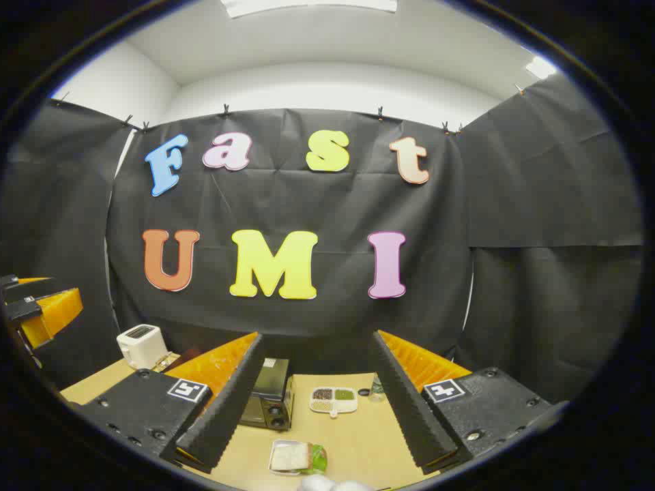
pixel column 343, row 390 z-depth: 576 mm
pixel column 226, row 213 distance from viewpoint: 764 mm
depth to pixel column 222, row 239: 752 mm
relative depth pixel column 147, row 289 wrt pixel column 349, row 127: -176 mm
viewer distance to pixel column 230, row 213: 767 mm
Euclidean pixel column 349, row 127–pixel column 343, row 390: 1185 mm
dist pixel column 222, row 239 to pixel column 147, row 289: 444 mm
